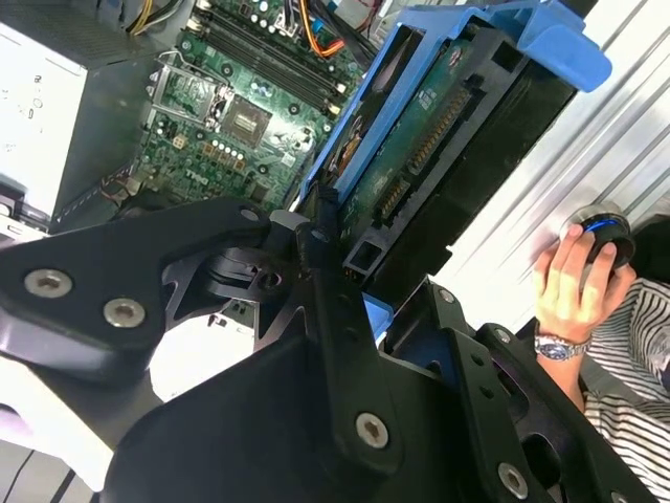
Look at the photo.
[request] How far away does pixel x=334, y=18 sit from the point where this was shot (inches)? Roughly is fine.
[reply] I'd say 13 inches.
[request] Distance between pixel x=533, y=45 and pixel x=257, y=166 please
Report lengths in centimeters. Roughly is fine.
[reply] Around 39 centimeters, point to point.
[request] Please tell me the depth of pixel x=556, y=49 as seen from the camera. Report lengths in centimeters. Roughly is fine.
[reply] It's roughly 9 centimeters from the lens.
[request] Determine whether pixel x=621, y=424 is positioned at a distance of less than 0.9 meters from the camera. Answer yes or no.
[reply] yes
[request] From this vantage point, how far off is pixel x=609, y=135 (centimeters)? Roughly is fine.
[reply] 44 centimeters.
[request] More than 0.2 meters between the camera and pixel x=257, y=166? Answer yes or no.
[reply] yes
